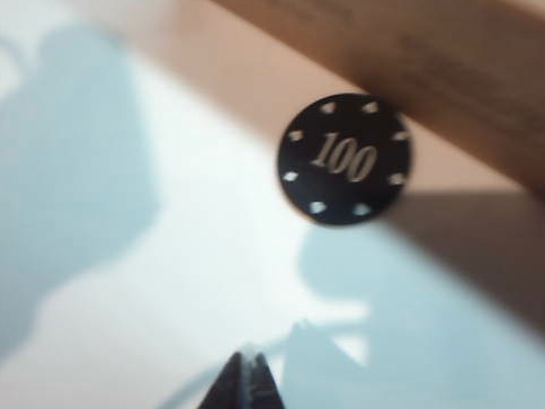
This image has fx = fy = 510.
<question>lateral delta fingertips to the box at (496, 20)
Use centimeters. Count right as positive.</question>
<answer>+4.0</answer>
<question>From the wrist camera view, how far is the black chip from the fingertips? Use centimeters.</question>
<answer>6.5</answer>
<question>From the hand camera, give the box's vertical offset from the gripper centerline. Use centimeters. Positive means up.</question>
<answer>+5.8</answer>
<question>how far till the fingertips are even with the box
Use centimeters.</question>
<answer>1.8</answer>
